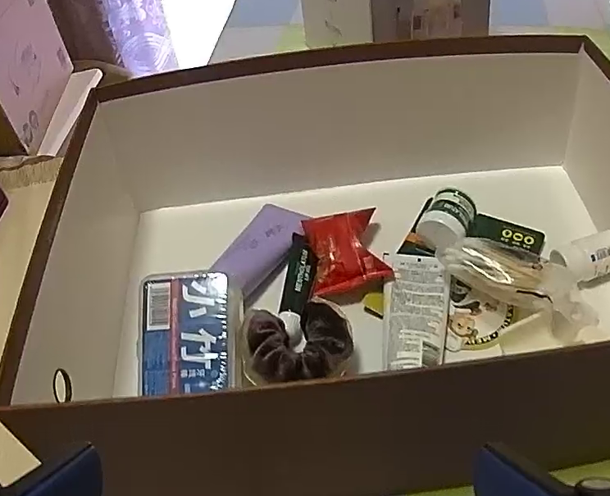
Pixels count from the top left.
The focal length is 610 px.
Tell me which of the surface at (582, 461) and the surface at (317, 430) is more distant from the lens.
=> the surface at (582, 461)
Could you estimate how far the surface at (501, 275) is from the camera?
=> 339 mm
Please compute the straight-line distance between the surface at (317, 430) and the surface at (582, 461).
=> 153 mm
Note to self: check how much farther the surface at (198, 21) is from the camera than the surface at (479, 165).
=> 1199 mm
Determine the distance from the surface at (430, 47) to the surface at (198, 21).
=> 1423 mm
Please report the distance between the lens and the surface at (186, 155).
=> 429 mm
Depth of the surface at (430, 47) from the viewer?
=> 380 mm
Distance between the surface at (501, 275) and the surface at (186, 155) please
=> 231 mm
